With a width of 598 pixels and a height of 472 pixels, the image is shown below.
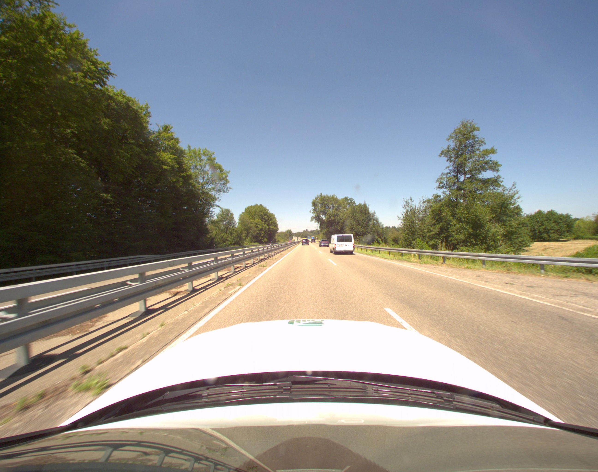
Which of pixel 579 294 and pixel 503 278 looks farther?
pixel 503 278

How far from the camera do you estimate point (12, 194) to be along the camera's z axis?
39.8ft

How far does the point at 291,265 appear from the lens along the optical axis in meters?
13.4

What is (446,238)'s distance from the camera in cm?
3231

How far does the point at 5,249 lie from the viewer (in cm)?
1167

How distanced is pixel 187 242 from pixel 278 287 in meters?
28.5

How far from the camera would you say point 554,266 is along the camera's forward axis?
32.4 feet

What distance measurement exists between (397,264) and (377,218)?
115ft

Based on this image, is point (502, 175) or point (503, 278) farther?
point (502, 175)

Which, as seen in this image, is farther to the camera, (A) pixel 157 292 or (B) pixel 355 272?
(B) pixel 355 272

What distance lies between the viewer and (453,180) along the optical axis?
29.4 m

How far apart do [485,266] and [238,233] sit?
165 ft

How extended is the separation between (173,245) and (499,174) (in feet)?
134

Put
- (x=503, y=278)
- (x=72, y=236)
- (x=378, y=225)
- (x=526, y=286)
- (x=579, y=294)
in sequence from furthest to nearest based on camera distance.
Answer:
1. (x=378, y=225)
2. (x=72, y=236)
3. (x=503, y=278)
4. (x=526, y=286)
5. (x=579, y=294)

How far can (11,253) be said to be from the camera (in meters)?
12.9

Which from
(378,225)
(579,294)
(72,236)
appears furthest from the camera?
(378,225)

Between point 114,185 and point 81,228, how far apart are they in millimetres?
6585

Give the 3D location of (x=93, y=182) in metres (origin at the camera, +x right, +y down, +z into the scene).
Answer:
(-14.87, -3.63, 15.88)

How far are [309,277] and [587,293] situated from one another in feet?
26.1

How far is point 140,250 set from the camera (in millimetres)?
19814

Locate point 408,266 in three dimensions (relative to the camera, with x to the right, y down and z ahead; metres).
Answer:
(6.36, 1.86, 13.44)

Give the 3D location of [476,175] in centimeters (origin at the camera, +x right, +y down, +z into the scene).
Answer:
(2475, -839, 3205)

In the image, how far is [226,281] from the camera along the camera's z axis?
8.54 metres
